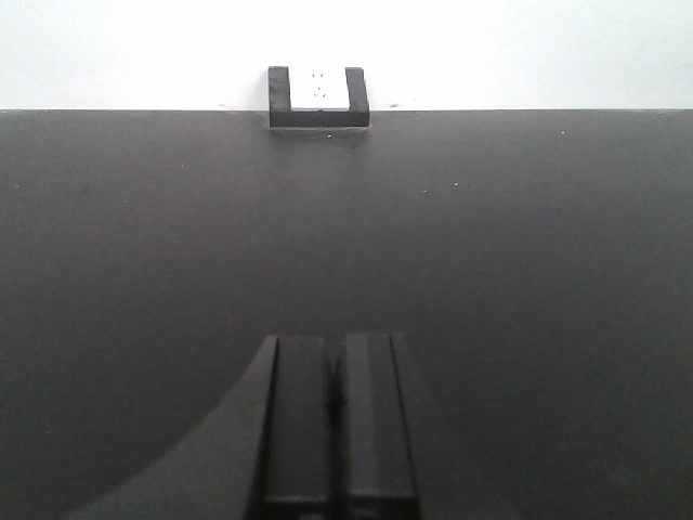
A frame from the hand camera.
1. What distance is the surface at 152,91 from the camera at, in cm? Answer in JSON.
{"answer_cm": 80.9}
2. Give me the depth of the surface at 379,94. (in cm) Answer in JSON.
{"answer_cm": 86.1}
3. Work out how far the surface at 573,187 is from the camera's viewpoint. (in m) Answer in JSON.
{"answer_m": 0.618}
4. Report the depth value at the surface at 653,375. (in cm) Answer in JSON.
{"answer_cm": 34.7}
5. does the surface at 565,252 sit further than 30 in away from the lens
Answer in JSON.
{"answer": false}
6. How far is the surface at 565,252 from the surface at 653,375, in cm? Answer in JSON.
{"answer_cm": 15.5}
